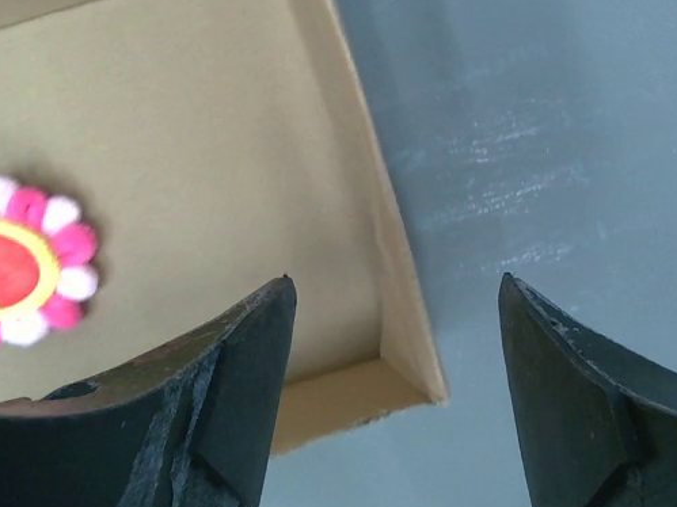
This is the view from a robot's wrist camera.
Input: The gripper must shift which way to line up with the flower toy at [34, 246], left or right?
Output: Left.
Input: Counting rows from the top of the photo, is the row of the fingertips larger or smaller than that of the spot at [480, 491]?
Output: Smaller.
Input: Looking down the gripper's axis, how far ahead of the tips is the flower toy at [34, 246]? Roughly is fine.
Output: Roughly 4 cm.
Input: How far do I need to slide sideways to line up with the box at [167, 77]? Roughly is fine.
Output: 10 cm to the left.
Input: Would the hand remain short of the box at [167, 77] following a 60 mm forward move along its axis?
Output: Yes.
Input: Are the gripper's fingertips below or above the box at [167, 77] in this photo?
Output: Below.
